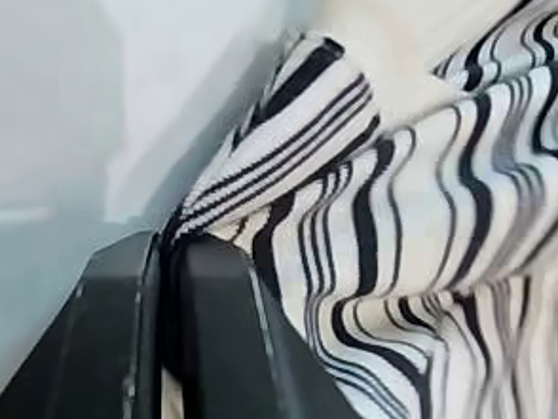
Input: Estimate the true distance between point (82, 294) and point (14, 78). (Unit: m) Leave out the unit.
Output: 0.045
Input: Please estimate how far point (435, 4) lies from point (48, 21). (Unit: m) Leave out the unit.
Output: 0.092
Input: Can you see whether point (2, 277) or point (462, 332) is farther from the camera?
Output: point (462, 332)
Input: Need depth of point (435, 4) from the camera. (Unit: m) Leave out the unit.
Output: 0.146
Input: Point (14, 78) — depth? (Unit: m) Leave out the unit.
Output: 0.092
